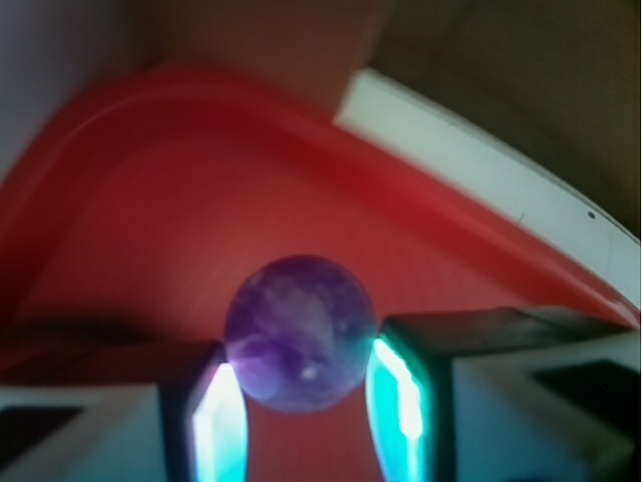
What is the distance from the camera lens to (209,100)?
0.358 ft

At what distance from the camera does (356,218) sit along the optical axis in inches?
4.67

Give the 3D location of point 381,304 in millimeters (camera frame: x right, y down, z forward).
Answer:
(27, 21, 115)

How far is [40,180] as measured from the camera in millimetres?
97

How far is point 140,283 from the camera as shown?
103mm

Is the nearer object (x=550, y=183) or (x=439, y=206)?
(x=439, y=206)

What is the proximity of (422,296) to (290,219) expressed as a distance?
2.16 inches

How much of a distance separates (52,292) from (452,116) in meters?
0.164

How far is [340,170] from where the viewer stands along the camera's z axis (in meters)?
0.114

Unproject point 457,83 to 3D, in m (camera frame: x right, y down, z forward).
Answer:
(0.069, -0.073, 0.144)

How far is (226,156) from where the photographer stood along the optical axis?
0.115 metres

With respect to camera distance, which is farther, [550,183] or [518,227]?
[550,183]

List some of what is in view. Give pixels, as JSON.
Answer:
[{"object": "small dark purple ball", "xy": [299, 332]}]

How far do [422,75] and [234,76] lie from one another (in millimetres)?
87

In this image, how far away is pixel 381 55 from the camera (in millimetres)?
141

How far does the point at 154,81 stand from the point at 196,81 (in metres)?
0.013

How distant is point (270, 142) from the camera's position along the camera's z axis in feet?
0.380
